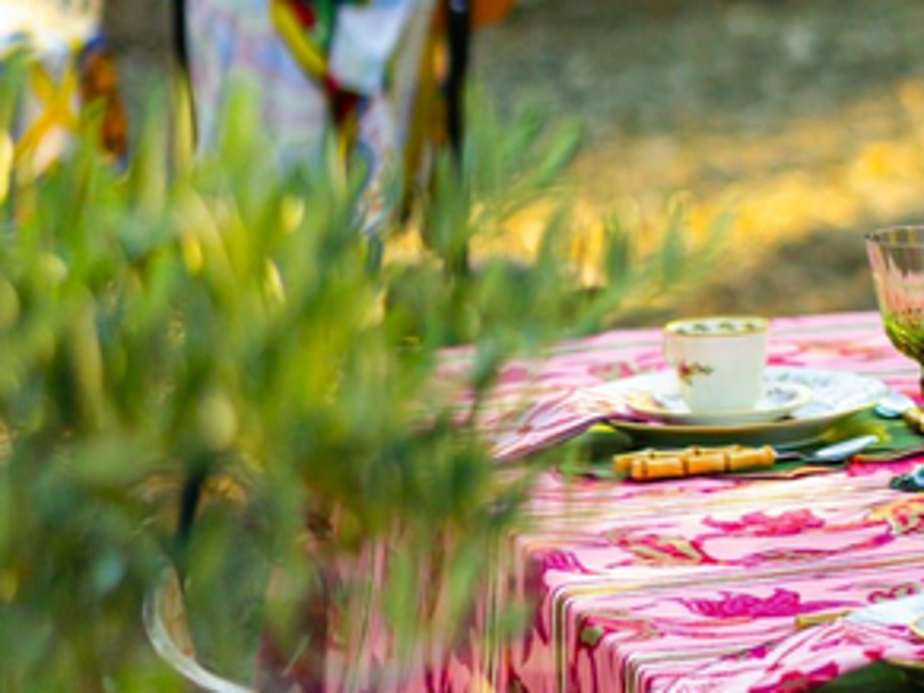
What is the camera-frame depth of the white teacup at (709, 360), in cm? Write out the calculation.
Edge pixels: (665, 356), (766, 356)
Physical size across the line of sight ≈ 6.6 cm
Apparent size = 766 - 665 = 101 px
Focal length ≈ 8160 px
Distance from the camera = focal length × physical size / apparent size = 8160 × 6.6 / 101 = 533.2 cm
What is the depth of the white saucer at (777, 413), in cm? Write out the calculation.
Edge pixels: (594, 391), (889, 391)
Physical size across the line of sight ≈ 19.3 cm
Apparent size = 889 - 594 = 295 px
Distance from the camera = focal length × physical size / apparent size = 8160 × 19.3 / 295 = 533.9 cm
